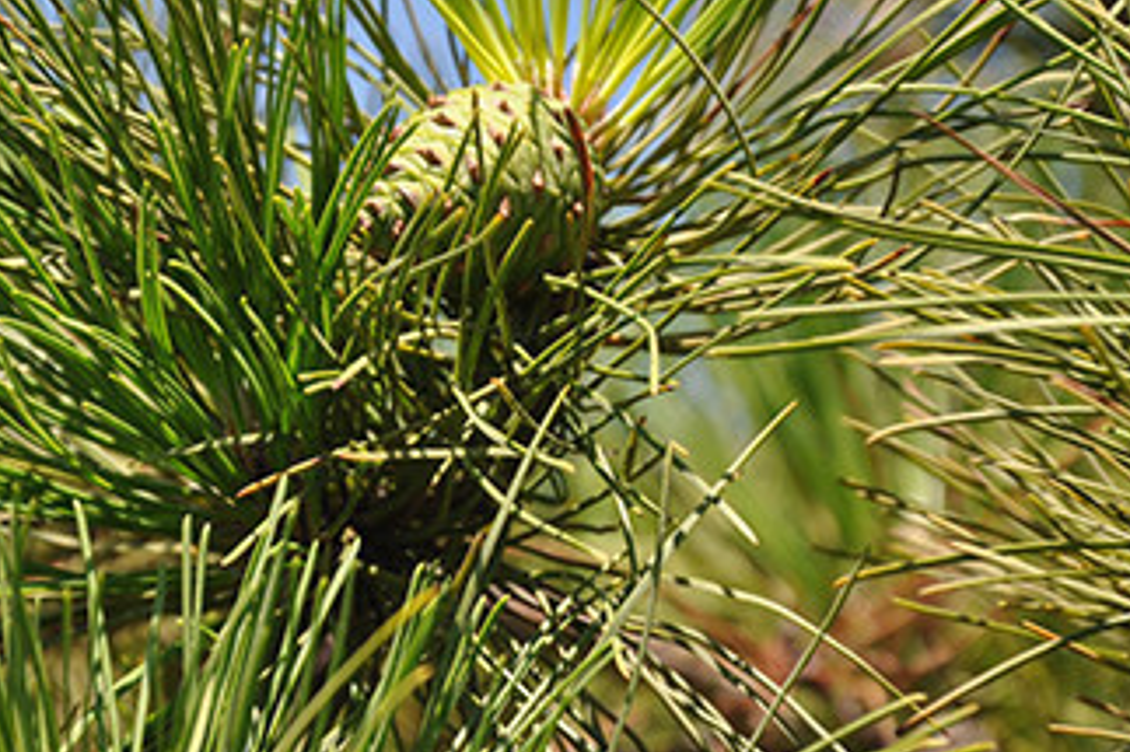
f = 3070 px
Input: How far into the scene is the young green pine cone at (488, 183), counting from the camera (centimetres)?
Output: 58.0 centimetres.
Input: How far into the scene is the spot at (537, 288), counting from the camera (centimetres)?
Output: 63.6 centimetres.
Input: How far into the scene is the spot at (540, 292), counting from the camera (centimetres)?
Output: 63.7 centimetres.
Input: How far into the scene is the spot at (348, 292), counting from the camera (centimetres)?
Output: 59.3 centimetres.
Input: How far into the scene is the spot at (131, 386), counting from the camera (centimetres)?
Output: 59.6 centimetres.
